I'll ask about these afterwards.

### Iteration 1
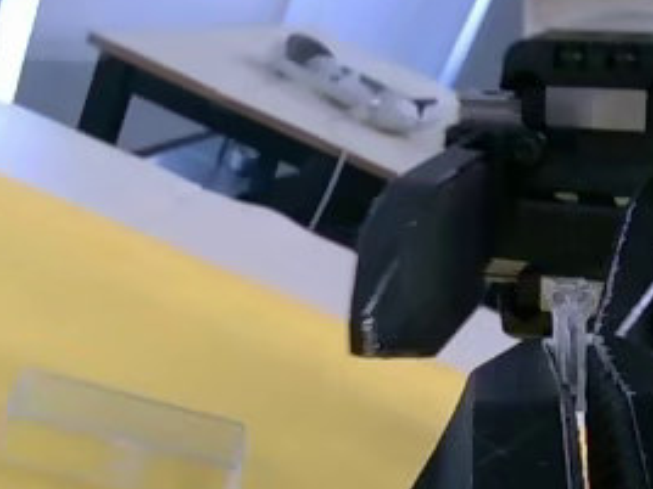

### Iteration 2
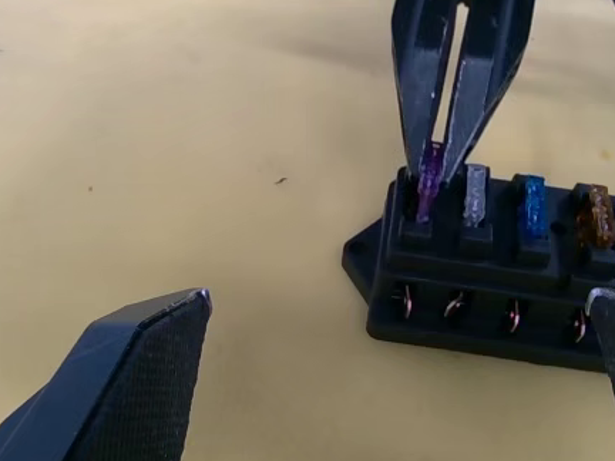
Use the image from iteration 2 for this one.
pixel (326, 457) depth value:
5.3 in
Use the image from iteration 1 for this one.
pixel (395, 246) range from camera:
5.9 in
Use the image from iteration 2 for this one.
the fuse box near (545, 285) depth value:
5.7 in
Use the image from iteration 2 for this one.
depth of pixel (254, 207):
7.6 in
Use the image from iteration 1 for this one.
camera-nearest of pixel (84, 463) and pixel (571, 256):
pixel (571, 256)
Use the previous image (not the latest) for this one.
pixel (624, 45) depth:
6.7 in
